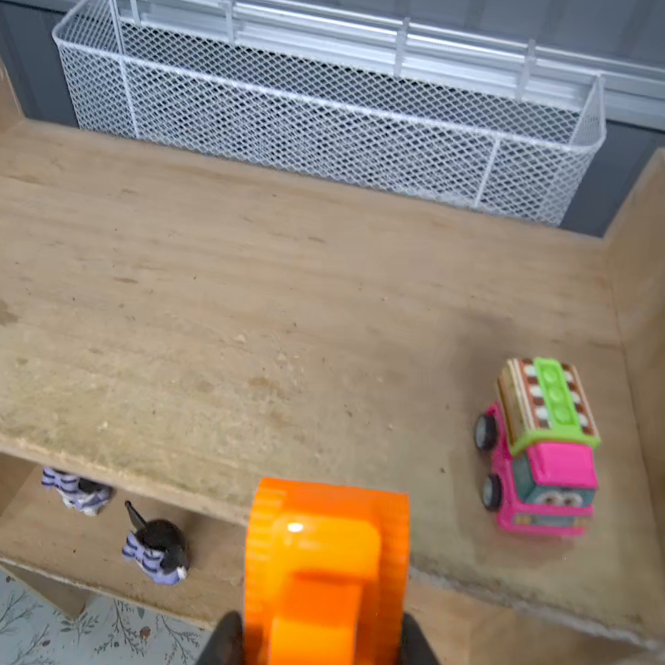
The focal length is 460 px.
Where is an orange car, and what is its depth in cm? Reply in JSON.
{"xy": [323, 600], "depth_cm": 7.1}
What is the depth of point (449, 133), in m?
0.306
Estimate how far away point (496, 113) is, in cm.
37.0
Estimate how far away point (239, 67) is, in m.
0.401
